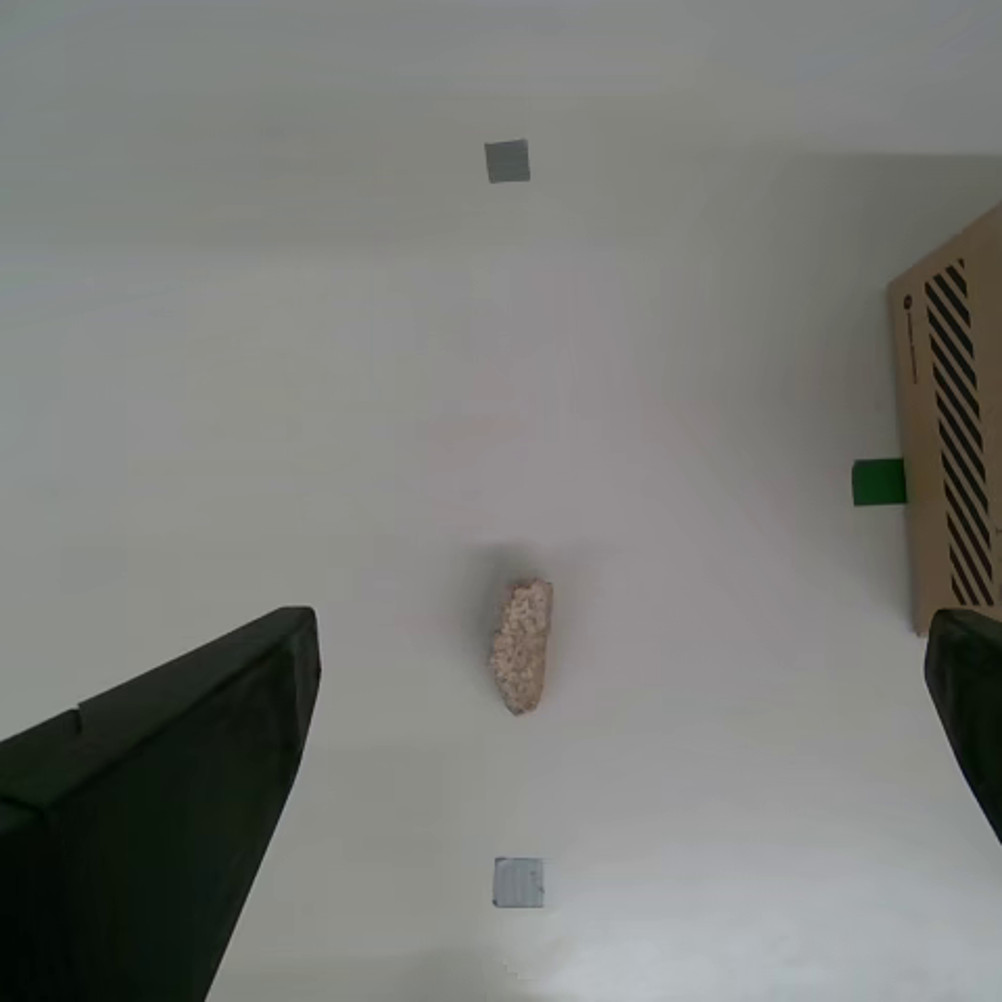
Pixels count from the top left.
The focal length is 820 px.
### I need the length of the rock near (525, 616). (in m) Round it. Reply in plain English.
Based on the photo, the length of the rock near (525, 616) is estimated at 0.07 m.

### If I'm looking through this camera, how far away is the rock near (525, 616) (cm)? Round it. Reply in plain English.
The distance between the lens and the rock near (525, 616) is 39 cm.

